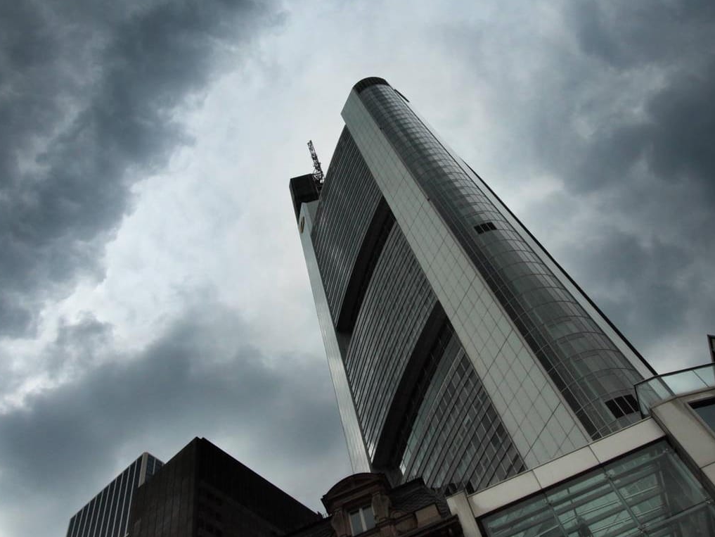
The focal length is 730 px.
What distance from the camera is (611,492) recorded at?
27.7 metres

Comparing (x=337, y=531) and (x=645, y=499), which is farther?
(x=337, y=531)

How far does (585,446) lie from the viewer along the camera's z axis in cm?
2915

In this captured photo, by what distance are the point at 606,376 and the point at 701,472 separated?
1737 inches

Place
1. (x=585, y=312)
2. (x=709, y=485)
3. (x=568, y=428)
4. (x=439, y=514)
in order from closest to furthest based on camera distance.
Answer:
(x=709, y=485) → (x=439, y=514) → (x=568, y=428) → (x=585, y=312)

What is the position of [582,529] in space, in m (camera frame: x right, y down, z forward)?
(8.35, 9.62, 27.09)

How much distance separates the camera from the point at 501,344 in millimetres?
78640

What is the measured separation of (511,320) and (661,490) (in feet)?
165

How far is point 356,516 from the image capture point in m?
32.8

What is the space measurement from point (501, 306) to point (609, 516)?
52.8 meters

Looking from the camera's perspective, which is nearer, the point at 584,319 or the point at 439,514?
the point at 439,514

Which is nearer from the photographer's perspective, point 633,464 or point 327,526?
point 633,464

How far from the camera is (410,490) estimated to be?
34775 millimetres

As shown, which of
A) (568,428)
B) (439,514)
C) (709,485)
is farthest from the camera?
(568,428)

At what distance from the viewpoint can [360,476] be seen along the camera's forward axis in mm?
33761

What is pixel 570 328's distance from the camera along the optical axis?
2921 inches

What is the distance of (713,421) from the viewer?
27759 millimetres

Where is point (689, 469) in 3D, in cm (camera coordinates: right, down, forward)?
(1221, 736, 2661)

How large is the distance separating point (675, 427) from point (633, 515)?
3865 mm

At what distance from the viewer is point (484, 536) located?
28.8 meters

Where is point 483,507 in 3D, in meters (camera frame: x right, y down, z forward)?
(5.11, 9.57, 29.66)

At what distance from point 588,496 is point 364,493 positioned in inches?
396

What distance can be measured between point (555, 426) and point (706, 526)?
43.0 meters
